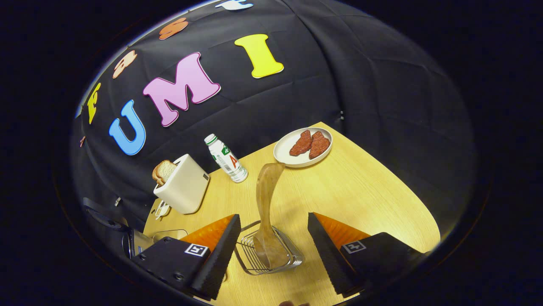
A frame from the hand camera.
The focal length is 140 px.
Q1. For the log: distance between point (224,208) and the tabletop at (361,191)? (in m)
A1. Approximately 0.374 m.

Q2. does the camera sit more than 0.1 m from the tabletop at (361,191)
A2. Yes.

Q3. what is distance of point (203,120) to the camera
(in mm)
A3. Approximately 564 mm.

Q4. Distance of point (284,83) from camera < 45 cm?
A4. No.

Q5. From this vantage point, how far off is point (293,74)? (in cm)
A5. Approximately 54.5 cm.

